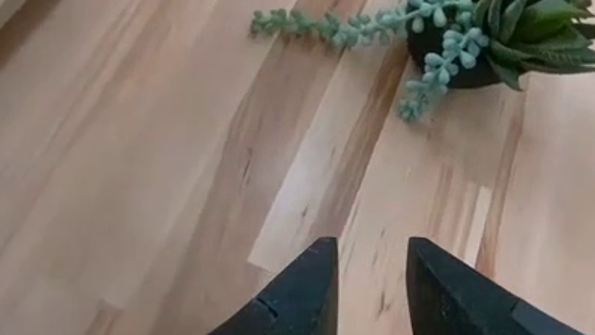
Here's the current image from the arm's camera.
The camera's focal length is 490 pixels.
Along the camera's viewing axis, the surface at (65, 301) is 9.4 inches out.
The depth at the surface at (98, 278) is 9.7 inches.
Looking through the camera, the surface at (546, 128) is about 13.9 inches away.
